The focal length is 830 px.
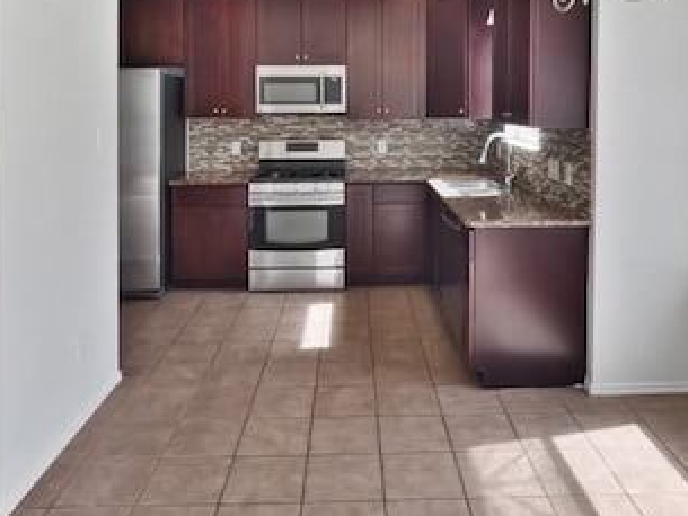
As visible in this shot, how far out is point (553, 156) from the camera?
5.03m

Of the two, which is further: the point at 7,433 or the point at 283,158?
the point at 283,158

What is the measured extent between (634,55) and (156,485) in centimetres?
292

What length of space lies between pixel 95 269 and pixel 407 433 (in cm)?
165

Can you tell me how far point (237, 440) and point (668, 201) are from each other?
2.36m

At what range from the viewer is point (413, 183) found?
6702mm

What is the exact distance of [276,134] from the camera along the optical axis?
7.08 meters

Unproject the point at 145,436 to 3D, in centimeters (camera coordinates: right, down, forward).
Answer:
(-87, 78, 376)

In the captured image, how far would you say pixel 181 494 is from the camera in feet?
10.5

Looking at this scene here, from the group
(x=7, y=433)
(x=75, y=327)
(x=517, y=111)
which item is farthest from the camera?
(x=517, y=111)

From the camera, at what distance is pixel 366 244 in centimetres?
679

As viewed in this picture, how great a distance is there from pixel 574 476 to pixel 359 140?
4385 mm

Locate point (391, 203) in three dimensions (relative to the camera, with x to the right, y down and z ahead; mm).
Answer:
(390, -447, 6727)

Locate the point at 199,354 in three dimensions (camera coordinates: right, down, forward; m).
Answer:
(-0.85, 0.56, 5.00)

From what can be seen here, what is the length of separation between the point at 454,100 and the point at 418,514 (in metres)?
4.26

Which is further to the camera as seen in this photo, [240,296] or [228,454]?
[240,296]

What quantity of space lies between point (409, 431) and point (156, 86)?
11.9ft

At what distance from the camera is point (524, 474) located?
3296 millimetres

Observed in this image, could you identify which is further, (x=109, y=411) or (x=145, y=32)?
(x=145, y=32)

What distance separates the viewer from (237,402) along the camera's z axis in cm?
420

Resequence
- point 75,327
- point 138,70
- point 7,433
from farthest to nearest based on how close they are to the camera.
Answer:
point 138,70, point 75,327, point 7,433

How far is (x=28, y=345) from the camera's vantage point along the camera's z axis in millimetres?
3220

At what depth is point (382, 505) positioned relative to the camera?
3061mm
